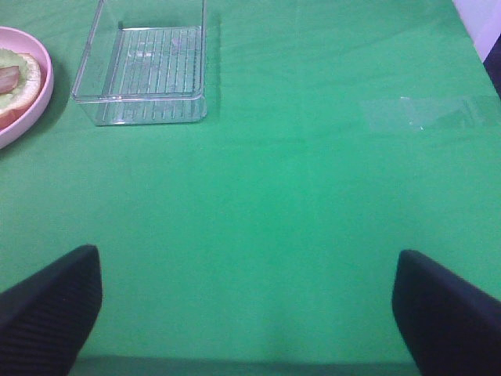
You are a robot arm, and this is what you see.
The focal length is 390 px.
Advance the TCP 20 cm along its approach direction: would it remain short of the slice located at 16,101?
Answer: yes
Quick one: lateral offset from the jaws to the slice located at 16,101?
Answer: Should be 24.4 cm left.
